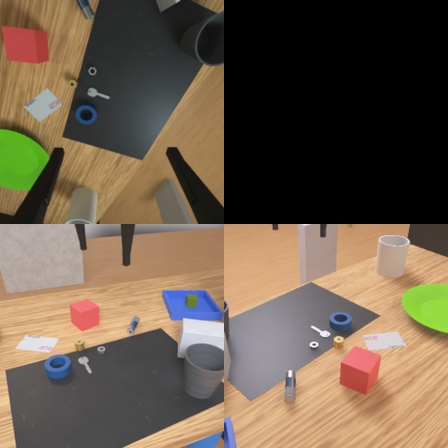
> Depth check: is the card at (x=43, y=105) in front of the block at (x=25, y=45) from the camera's point of view?
Options: No | Yes
No
> Which is further into the scene, the cup at (x=216, y=38) or the plate at (x=7, y=158)?
Options: the plate | the cup
the plate
> How far off is the nut at (x=91, y=72) from whoever took this picture?
Options: 31.0 centimetres | 18.4 centimetres
31.0 centimetres
> If I'm looking through this camera, how far away is the gear at (x=71, y=84)?
Options: 8.8 centimetres | 31.4 centimetres | 4.7 centimetres | 16.6 centimetres
31.4 centimetres
> Work out which of the point at (x=222, y=68) and the point at (x=94, y=59) is closer to the camera.
Options: the point at (x=222, y=68) | the point at (x=94, y=59)
the point at (x=94, y=59)
